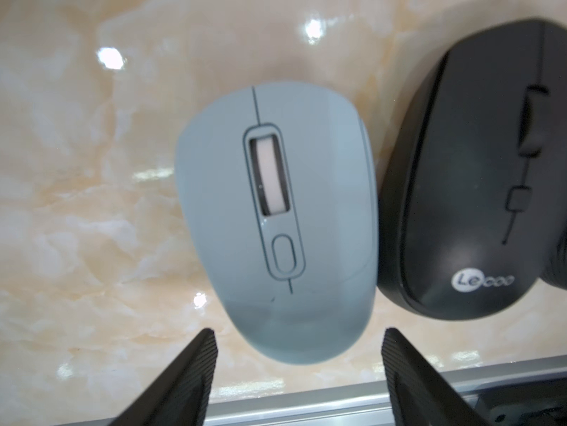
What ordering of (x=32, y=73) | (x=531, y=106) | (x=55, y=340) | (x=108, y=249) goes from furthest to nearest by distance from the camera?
(x=55, y=340)
(x=108, y=249)
(x=32, y=73)
(x=531, y=106)

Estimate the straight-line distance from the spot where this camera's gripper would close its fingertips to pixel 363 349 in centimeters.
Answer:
6.3

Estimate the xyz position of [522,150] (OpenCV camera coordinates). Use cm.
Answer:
(6.5, -1.6, 5.9)

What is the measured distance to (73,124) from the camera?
3.31 inches

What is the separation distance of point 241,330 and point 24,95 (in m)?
0.098

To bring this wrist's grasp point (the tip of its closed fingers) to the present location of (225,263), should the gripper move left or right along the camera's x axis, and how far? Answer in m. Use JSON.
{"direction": "left", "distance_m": 0.024}

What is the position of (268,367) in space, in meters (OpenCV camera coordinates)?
(-0.008, 0.086, 0.145)

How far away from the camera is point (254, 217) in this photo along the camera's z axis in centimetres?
6.5

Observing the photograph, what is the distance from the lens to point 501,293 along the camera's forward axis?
0.074 meters

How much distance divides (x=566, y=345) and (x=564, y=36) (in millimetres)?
177

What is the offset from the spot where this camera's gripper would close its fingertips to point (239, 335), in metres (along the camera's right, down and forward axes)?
(-0.031, 0.013, 0.036)

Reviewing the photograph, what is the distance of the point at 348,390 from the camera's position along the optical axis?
6.20 inches

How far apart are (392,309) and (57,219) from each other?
15.4 centimetres

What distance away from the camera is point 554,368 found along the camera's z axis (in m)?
0.148

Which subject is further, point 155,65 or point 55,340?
point 55,340

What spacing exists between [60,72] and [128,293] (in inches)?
3.39

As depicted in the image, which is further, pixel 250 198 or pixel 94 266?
pixel 94 266

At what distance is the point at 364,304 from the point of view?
0.250ft

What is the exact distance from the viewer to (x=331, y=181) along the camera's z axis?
0.209 feet

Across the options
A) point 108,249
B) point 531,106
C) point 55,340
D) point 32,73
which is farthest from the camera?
point 55,340

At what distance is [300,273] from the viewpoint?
0.220 ft

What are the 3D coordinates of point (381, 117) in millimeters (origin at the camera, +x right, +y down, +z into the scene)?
(34, -31, 80)

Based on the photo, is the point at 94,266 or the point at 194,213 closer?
the point at 194,213

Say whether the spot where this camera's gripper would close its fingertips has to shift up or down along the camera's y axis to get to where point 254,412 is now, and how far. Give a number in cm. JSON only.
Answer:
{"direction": "down", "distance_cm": 8.0}

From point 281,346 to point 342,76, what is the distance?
3.32 inches

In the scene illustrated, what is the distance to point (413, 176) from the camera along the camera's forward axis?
68mm

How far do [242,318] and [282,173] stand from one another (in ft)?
0.147
